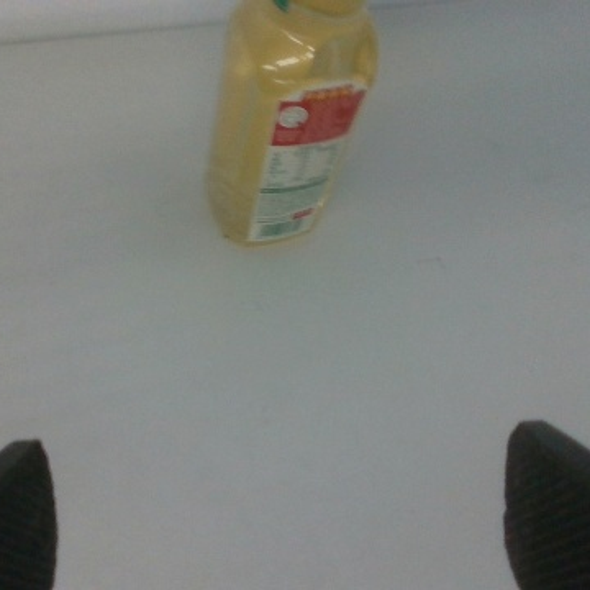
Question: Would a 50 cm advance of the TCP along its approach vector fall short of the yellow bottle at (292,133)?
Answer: Nope

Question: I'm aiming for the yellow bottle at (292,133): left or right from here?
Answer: right

